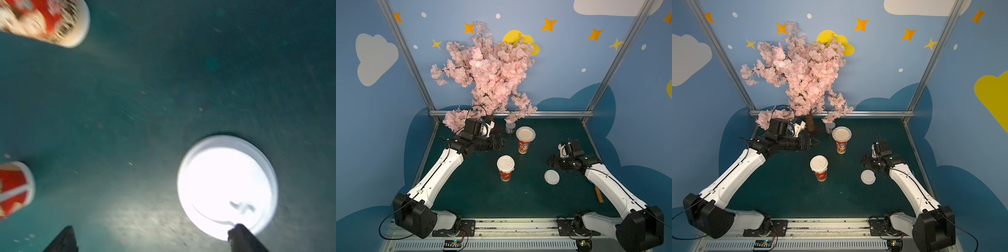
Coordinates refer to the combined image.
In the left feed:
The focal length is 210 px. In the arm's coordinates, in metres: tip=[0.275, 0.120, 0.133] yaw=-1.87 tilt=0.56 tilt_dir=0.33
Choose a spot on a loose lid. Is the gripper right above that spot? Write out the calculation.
Loose lid: pixel (227, 187)
Spot straight below the gripper: (190, 179)
Error right in the image ~ 0.033 m
Error up in the image ~ -0.003 m
Image right, in the arm's axes = (cos(yaw), sin(yaw)) = (cos(-1.87), sin(-1.87)) = (-0.295, -0.956)
Image up, in the arm's axes = (-sin(yaw), cos(yaw)) = (0.956, -0.295)
Move = error right * image right + error up * image up = 0.033 * (-0.295, -0.956) + (-0.003) * (0.956, -0.295) = (-0.013, -0.031) m
Goal = tip + move = (0.275, 0.120) + (-0.013, -0.031) = (0.262, 0.089) m
Length of the move = sqrt((-0.013)**2 + (-0.031)**2) = 0.034 m
Lined up (within 0.02 m)? 0.034 >= 0.02, so no
